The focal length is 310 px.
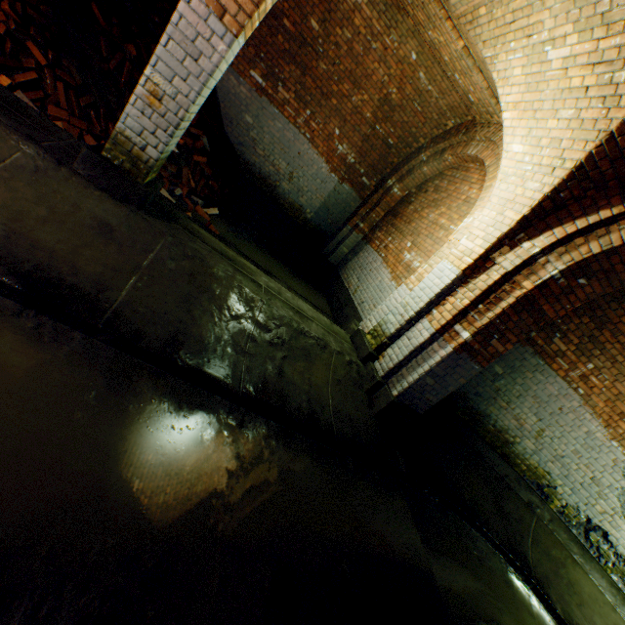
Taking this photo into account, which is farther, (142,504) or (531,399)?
(531,399)

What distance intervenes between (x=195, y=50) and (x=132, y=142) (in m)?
0.99

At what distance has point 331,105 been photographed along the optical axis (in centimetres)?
716

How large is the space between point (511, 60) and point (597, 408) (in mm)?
5397

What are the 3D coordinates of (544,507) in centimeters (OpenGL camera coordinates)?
(408, -343, -550)

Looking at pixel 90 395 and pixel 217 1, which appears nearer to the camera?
pixel 90 395

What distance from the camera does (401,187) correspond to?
7.69 meters

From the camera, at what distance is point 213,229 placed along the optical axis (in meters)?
5.58

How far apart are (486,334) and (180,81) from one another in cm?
427

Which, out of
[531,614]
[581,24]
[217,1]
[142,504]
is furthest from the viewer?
[531,614]

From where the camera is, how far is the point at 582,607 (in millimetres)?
4648

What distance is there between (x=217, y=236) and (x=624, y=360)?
6753 mm

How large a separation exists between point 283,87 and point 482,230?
5.57 meters

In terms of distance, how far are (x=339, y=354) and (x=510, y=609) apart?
11.7 feet

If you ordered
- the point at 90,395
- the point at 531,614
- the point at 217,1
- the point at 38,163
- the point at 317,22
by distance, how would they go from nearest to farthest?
the point at 90,395 → the point at 217,1 → the point at 38,163 → the point at 531,614 → the point at 317,22

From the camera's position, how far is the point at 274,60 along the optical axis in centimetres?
663

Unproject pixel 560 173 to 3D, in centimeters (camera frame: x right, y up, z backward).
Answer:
(273, 153, -345)

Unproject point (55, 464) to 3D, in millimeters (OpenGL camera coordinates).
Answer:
(-1356, -800, -1646)

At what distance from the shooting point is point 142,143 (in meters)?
2.97

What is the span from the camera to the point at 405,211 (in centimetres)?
734

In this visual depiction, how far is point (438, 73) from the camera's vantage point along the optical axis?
590cm

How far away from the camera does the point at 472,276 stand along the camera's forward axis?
420 centimetres

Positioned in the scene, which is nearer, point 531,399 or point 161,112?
point 161,112
